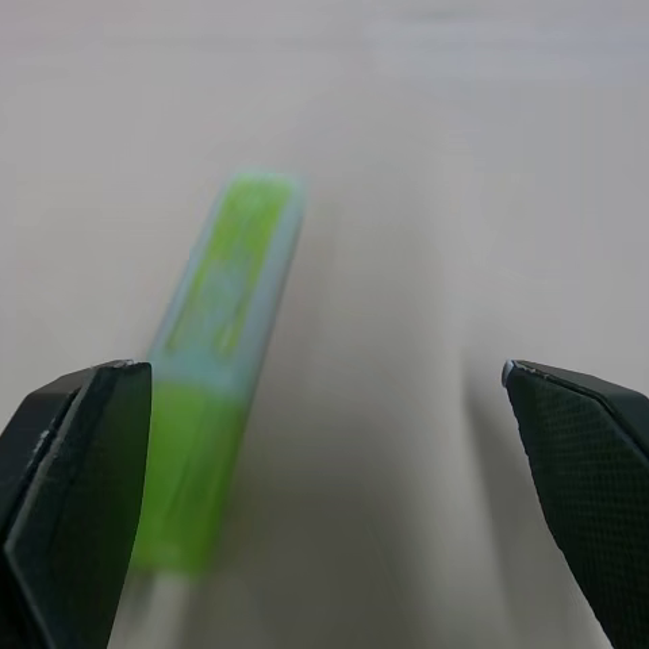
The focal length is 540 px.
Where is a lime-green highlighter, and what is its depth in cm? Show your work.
Pixel: (208, 350)
Endpoints: (149, 355), (254, 383)
Size in the image = √((254 − 149)² + (383 − 355)²) = 109 px
Actual size ≈ 2.5 cm
Depth = focal length × actual size / size in the image = 540 × 2.5 / 109 = 12.4 cm
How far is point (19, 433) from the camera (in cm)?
6.5
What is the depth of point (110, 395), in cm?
7.6
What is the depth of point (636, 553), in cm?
6.5
